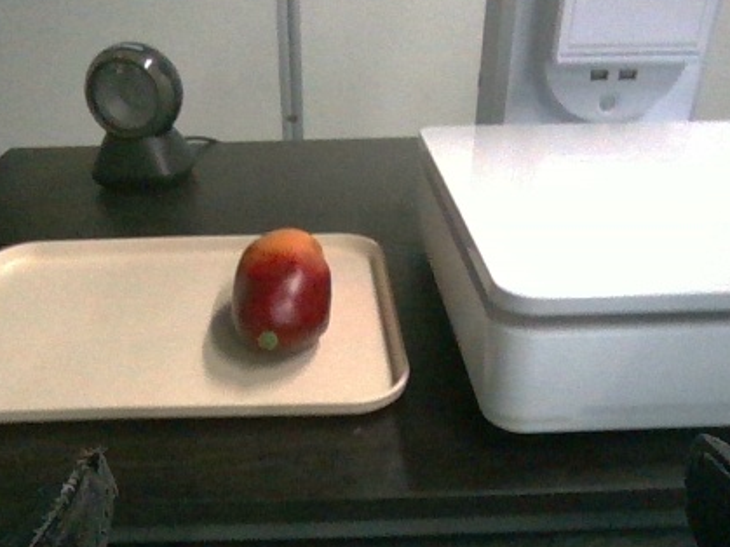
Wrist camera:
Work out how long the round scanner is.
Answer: Looks like 13.2 cm.
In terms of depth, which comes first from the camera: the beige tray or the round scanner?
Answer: the beige tray
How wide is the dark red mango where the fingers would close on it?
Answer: roughly 5.9 cm
